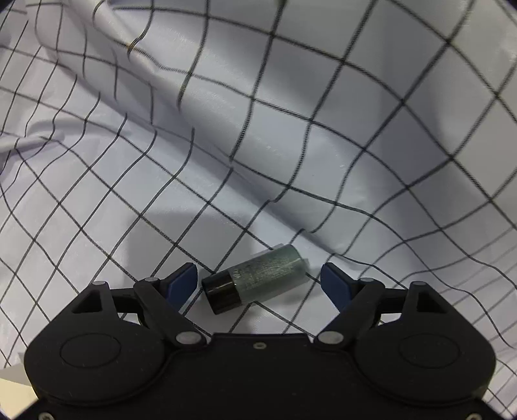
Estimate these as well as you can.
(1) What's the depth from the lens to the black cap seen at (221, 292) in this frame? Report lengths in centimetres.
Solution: 13.9
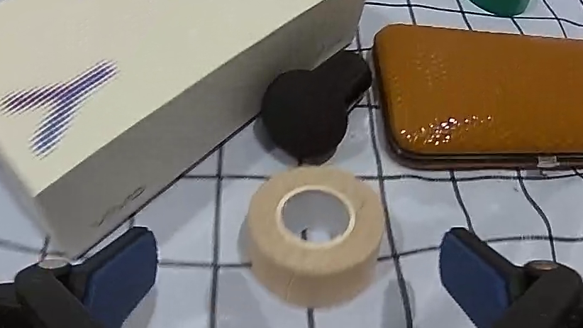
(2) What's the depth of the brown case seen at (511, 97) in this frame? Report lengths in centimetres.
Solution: 24.2
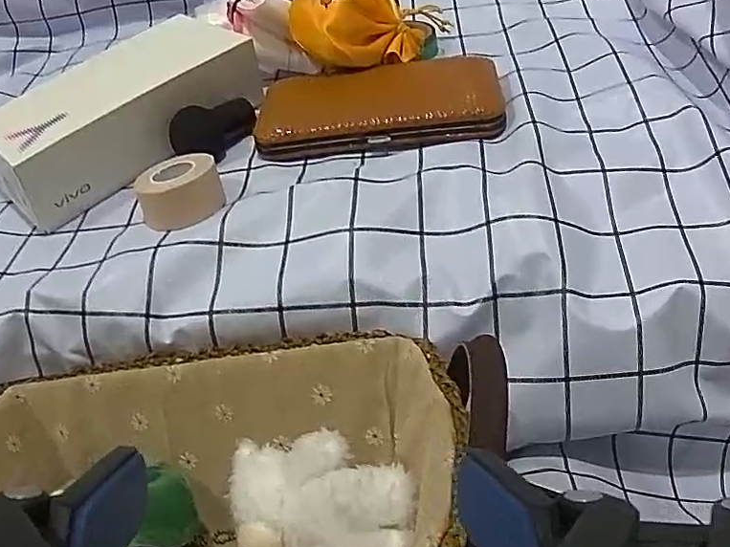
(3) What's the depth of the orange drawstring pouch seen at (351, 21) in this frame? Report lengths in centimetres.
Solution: 44.1
